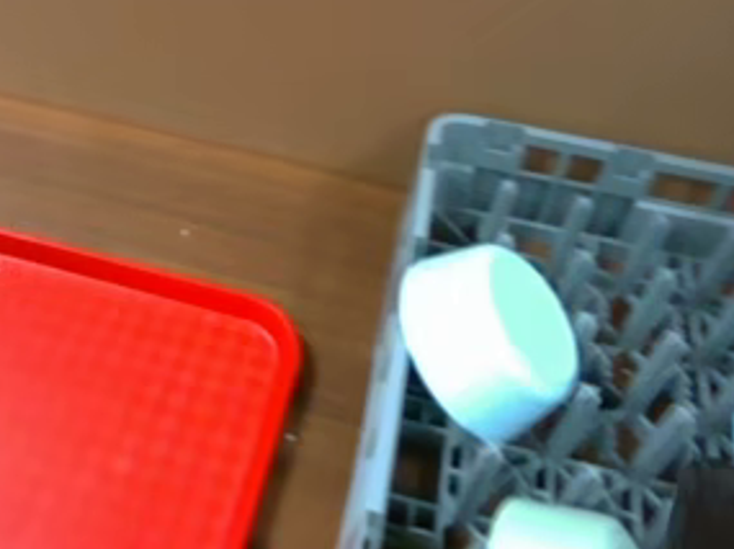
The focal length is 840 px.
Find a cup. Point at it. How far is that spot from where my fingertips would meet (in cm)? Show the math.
Where the fingertips would meet: at (273, 495), depth ≈ 9.5 cm
Cup: at (485, 331), depth ≈ 45.5 cm
Ahead = object depth - fingertip depth = 45.5 - 9.5 = 36.0 cm
Right of the fingertips ≈ 11.5 cm
Down from the fingertips ≈ 4.3 cm
Total distance = √(ahead² + right² + down²) = √(36.0² + 11.5² + 4.3²) = 38.0 cm
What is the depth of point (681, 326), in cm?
57.9
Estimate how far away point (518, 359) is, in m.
0.452
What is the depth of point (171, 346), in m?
0.580
